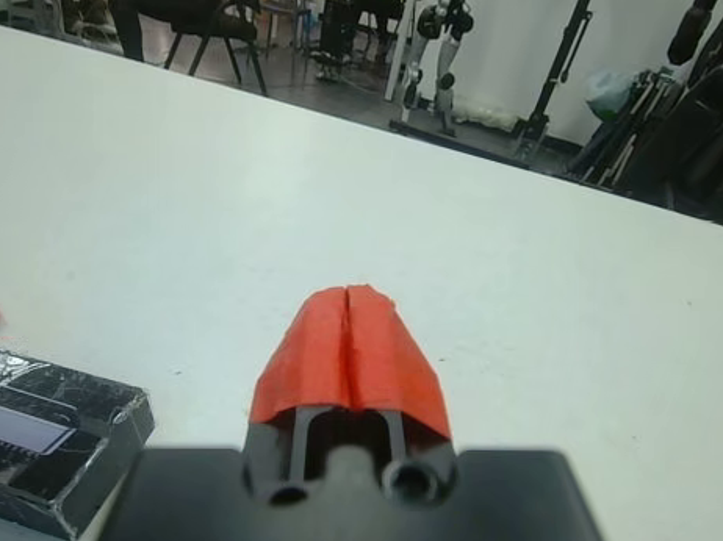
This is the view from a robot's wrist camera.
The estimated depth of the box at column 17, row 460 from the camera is 155 mm.
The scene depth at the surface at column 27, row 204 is 343 mm.
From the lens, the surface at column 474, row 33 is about 3356 mm away.
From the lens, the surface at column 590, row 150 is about 2972 mm away.
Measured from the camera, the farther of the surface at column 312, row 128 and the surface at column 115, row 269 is the surface at column 312, row 128.
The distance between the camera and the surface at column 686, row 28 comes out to 1768 mm.
